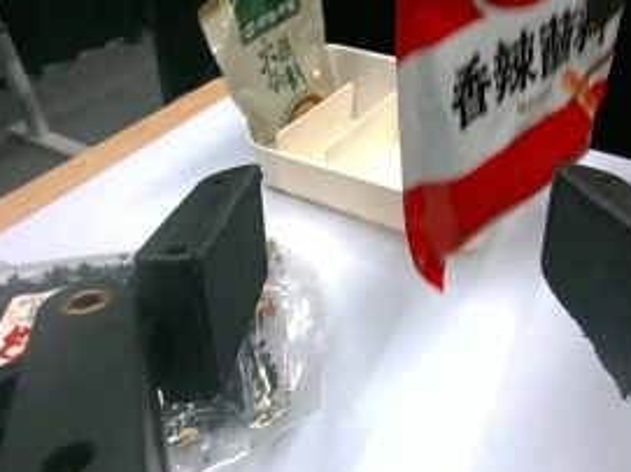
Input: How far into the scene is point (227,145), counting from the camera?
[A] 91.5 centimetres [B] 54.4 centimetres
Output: [B] 54.4 centimetres
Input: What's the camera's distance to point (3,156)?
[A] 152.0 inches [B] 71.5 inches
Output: [B] 71.5 inches
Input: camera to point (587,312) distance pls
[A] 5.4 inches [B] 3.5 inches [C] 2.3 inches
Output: [B] 3.5 inches
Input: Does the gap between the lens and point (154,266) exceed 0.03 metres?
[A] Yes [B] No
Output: [A] Yes
